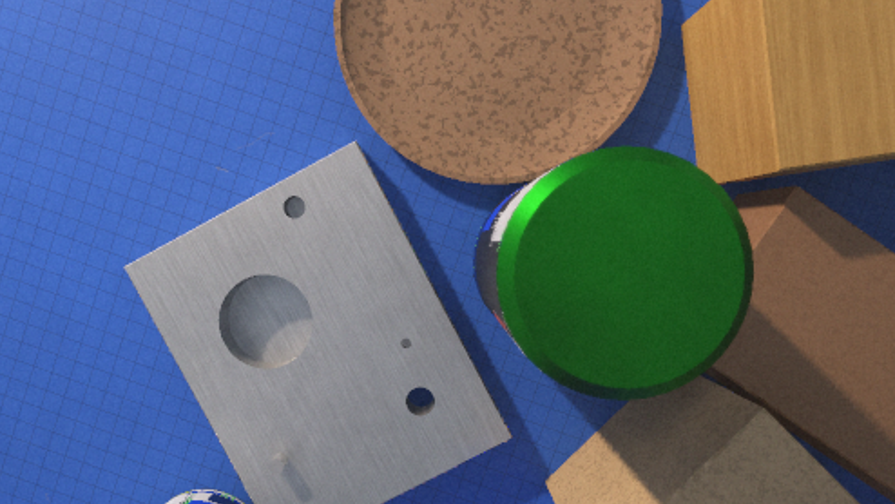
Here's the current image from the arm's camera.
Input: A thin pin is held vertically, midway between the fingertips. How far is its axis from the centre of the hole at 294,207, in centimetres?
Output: 8.8 cm.
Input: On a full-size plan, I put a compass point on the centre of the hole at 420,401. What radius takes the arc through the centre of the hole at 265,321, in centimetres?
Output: 7.1 cm.
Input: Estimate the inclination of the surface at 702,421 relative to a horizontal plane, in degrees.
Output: 90°.
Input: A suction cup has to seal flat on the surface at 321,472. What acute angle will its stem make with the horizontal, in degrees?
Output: 90°.
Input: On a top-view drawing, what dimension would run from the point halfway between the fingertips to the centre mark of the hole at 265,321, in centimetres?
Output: 6.8 cm.
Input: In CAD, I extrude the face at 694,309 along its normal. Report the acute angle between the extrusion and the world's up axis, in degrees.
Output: 0°.
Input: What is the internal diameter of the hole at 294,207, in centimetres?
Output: 0.9 cm.
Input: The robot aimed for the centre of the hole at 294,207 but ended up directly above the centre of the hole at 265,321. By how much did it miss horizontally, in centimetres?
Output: 4.8 cm.
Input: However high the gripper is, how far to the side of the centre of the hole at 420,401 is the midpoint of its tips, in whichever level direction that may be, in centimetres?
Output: 0.7 cm.
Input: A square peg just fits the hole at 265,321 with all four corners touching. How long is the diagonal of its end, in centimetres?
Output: 3.8 cm.
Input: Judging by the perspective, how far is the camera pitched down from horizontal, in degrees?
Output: 89°.
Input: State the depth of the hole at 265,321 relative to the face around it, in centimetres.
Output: 1.4 cm.
